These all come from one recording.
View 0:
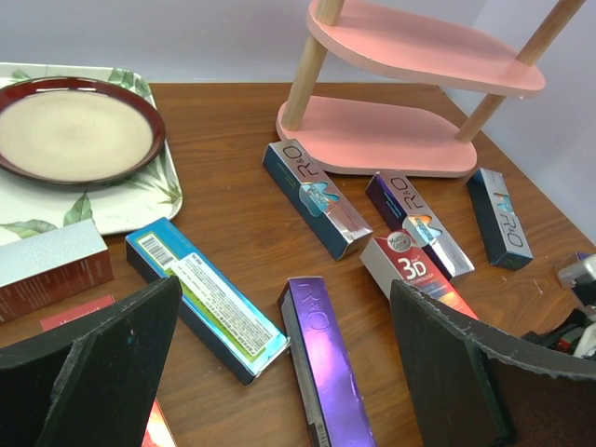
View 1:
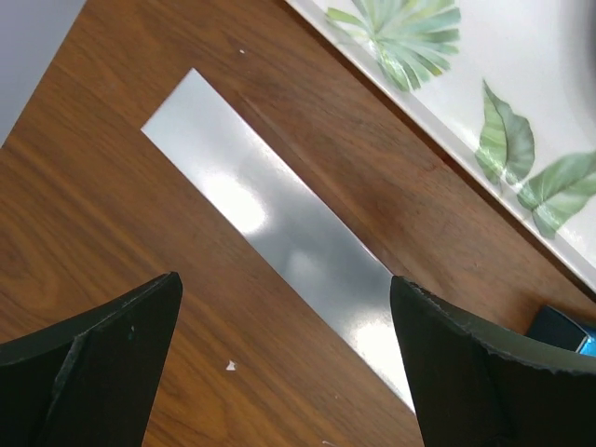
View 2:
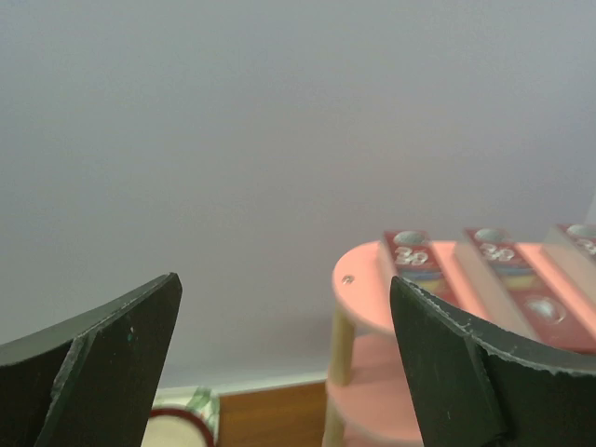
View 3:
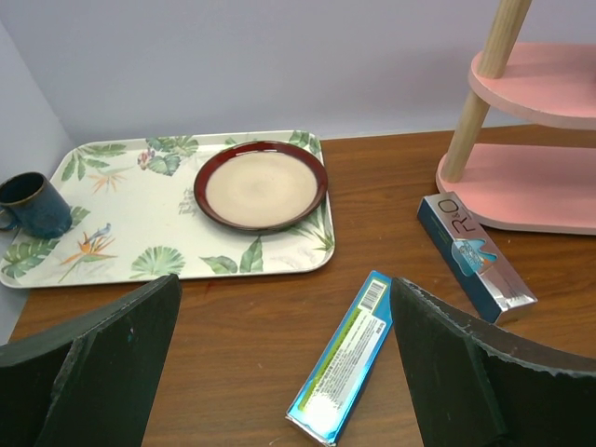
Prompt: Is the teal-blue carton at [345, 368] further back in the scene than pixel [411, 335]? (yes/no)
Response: yes

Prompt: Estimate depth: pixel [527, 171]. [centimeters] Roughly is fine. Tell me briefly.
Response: Roughly 56cm from the viewpoint.

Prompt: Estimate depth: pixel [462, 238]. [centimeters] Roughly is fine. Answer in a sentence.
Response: It's about 46cm away.

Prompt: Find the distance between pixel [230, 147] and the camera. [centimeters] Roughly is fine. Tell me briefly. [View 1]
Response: Maybe 17cm.

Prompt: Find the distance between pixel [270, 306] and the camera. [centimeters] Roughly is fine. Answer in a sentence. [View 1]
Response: It's about 24cm away.

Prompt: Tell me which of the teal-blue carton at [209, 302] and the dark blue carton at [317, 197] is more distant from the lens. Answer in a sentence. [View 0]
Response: That would be the dark blue carton.

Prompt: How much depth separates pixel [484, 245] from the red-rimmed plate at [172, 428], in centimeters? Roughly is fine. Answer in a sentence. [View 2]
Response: The red-rimmed plate at [172, 428] is farther by 19cm.

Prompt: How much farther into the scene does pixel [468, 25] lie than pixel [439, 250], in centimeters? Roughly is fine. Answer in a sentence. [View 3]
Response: The gap is 8cm.

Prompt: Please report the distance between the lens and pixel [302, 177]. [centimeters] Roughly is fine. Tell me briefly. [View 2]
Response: About 58cm.

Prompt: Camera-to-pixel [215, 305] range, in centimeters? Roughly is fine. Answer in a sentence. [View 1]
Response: Pixel [215, 305] sits about 24cm away.

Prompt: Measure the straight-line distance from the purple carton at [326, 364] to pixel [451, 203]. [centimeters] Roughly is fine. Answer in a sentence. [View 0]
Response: It comes to 41cm.

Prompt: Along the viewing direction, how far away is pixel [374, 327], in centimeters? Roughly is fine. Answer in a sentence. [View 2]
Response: It's roughly 37cm from the lens.

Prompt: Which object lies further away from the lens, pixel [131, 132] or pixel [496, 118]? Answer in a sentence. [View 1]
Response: Pixel [131, 132] is the more distant one.

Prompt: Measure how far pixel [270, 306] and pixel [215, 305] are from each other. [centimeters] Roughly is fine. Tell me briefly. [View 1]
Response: Straight line: 4cm.

